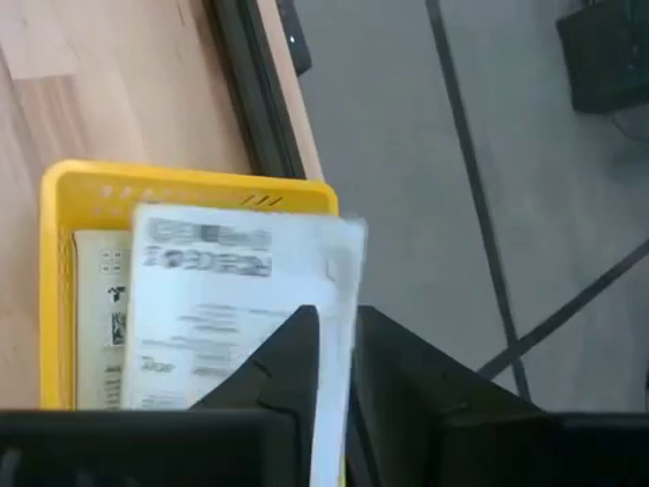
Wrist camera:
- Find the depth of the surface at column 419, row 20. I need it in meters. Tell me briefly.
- Estimated at 1.58 meters.
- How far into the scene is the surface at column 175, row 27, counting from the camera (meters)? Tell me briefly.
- Around 0.21 meters.
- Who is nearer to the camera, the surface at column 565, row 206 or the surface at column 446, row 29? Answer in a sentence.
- That would be the surface at column 446, row 29.
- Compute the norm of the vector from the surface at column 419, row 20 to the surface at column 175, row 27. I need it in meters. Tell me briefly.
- Somewhere around 1.58 meters.
